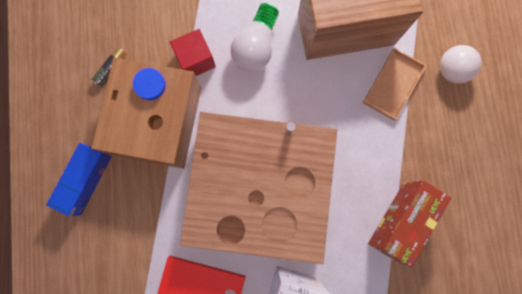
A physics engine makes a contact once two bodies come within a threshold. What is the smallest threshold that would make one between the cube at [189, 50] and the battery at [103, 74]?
approximately 57 mm

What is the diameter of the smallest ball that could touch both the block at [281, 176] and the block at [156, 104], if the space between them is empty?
approximately 12 mm

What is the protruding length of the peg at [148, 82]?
approximately 10 mm

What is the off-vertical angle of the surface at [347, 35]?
approximately 0 deg

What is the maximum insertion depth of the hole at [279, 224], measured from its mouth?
approximately 4 mm

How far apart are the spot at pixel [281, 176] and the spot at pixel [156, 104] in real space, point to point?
approximately 149 mm

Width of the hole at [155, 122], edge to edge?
approximately 16 mm

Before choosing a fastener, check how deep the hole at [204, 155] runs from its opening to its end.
approximately 6 mm

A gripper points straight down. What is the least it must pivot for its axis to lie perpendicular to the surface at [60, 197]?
approximately 0 deg

